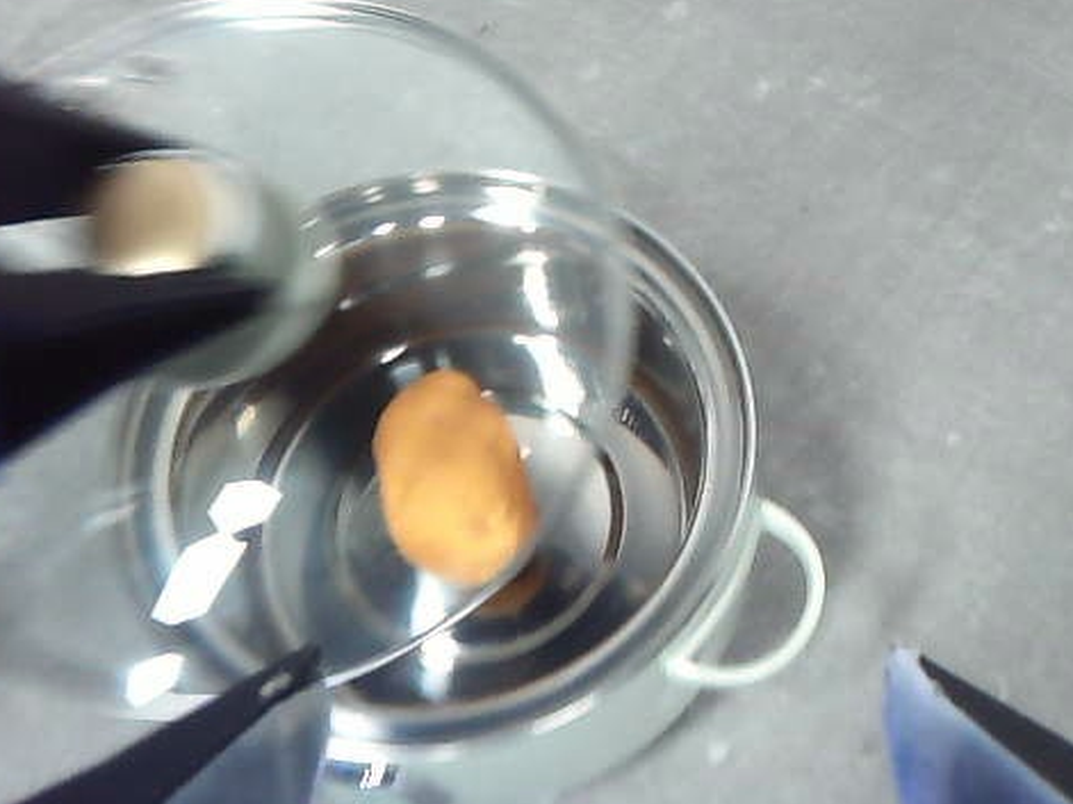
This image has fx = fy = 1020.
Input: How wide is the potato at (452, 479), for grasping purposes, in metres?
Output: around 0.059 metres
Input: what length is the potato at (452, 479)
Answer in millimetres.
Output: around 91 millimetres
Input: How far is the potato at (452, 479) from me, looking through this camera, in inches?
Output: around 15.9 inches
